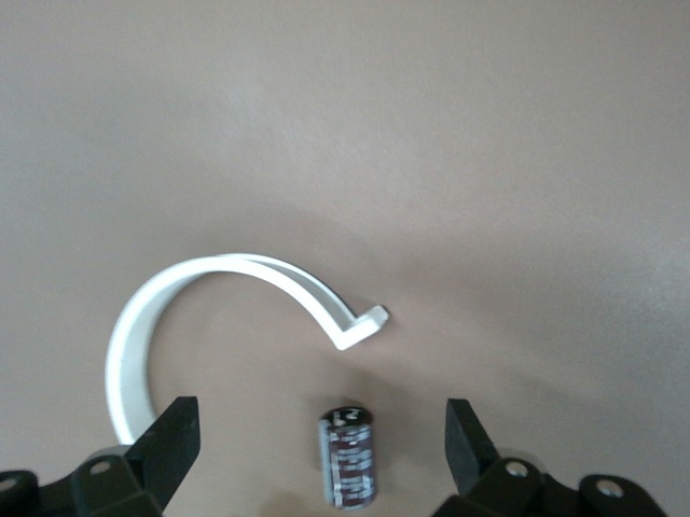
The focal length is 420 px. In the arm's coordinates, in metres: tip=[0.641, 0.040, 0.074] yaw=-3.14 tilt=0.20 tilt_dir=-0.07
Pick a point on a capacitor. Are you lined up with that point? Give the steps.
Capacitor: at (346, 438)
Spot straight below the gripper: (359, 359)
Offset right in the image ≈ -0.002 m
Offset up in the image ≈ -0.035 m
Image right, in the arm's axes = (cos(yaw), sin(yaw)) = (cos(-3.14), sin(-3.14)) = (-1.000, -0.002)
Image up, in the arm's axes = (-sin(yaw), cos(yaw)) = (0.002, -1.000)
Move = offset right * image right + offset up * image up = -0.002 * (-1.000, -0.002) + (-0.035) * (0.002, -1.000) = (0.002, 0.035) m
New position = tip + move = (0.641, 0.040) + (0.002, 0.035) = (0.643, 0.075) m
Distance to move = sqrt(0.002^2 + 0.035^2) = 0.035 m
Lined up (within 0.02 m)? 0.035 >= 0.02, so no
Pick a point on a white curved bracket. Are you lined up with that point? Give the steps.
White curved bracket: at (130, 406)
Spot straight below the gripper: (359, 359)
Offset right in the image ≈ -0.143 m
Offset up in the image ≈ -0.032 m
Image right, in the arm's axes = (cos(yaw), sin(yaw)) = (cos(-3.14), sin(-3.14)) = (-1.000, -0.002)
Image up, in the arm's axes = (-sin(yaw), cos(yaw)) = (0.002, -1.000)
Move = offset right * image right + offset up * image up = -0.143 * (-1.000, -0.002) + (-0.032) * (0.002, -1.000) = (0.143, 0.032) m
New position = tip + move = (0.641, 0.040) + (0.143, 0.032) = (0.784, 0.072) m
Distance to move = sqrt(0.143^2 + 0.032^2) = 0.147 m
Lined up (within 0.02 m)? 0.147 >= 0.02, so no
